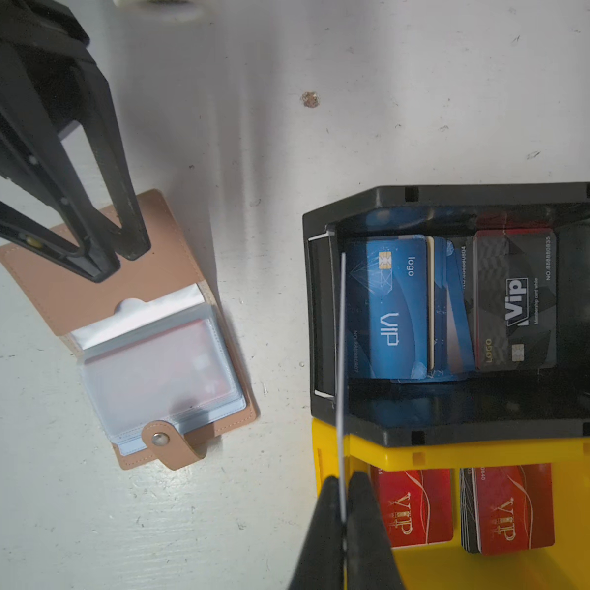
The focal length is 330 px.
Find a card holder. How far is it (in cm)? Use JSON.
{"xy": [73, 302], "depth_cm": 23.2}
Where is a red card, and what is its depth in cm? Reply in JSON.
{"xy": [512, 490], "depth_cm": 22.7}
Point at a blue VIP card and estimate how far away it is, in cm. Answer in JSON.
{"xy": [387, 263], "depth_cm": 21.8}
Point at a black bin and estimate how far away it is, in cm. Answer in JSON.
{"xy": [587, 396], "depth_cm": 19.4}
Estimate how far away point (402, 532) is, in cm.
23.3
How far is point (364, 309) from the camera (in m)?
0.22
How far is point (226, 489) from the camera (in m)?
0.24
